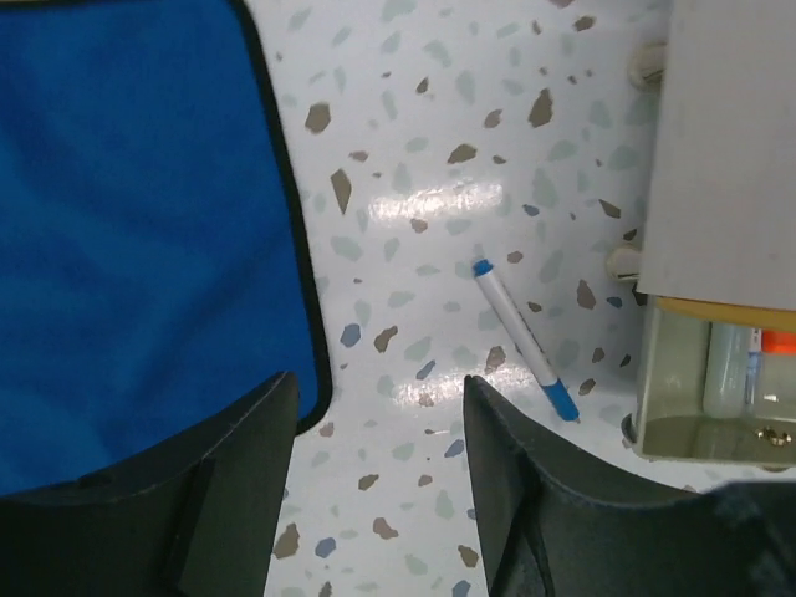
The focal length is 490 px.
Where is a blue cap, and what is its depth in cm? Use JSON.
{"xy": [556, 392], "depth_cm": 32.4}
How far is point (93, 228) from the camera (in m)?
0.283
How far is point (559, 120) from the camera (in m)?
0.307
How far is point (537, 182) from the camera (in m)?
0.310
